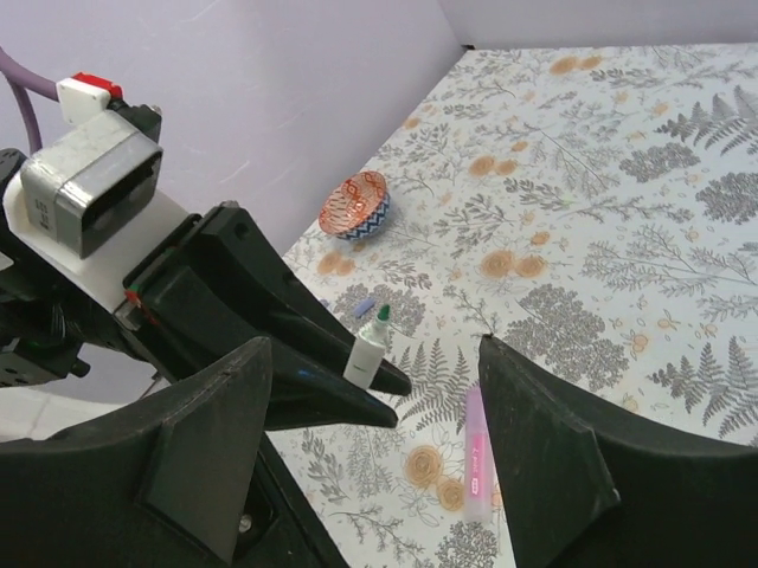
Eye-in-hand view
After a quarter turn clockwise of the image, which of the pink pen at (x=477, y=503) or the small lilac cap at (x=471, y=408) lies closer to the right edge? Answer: the small lilac cap
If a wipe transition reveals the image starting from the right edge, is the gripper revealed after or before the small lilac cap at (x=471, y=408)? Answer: after
